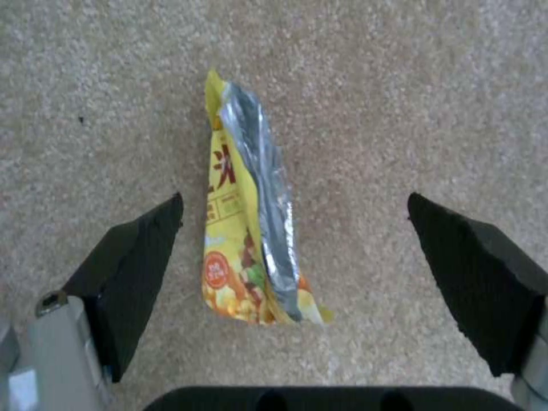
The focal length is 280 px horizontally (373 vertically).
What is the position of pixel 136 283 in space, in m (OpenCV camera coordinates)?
(-0.043, 0.018, 0.086)

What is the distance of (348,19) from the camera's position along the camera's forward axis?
0.18m

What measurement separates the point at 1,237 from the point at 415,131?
26.9 centimetres

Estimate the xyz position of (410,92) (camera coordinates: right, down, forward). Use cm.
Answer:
(9.2, -5.8, 18.5)

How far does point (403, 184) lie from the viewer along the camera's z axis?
0.19 meters

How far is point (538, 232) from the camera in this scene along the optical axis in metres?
0.20

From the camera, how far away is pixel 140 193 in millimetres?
172

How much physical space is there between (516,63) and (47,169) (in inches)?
12.36

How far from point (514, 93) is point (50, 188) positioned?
1.025 ft

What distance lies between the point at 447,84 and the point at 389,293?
0.12 meters

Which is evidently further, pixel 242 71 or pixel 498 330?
pixel 242 71

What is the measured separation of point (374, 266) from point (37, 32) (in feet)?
0.78

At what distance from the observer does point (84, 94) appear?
16.4cm

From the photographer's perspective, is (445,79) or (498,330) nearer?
(498,330)

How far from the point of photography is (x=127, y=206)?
172 mm

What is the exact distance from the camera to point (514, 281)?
0.07m

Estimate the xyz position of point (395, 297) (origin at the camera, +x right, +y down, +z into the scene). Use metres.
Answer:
(0.088, 0.050, 0.198)

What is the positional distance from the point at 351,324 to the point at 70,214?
19.3 centimetres

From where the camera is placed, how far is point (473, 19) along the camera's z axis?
7.25 inches

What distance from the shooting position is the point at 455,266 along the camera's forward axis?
0.10m
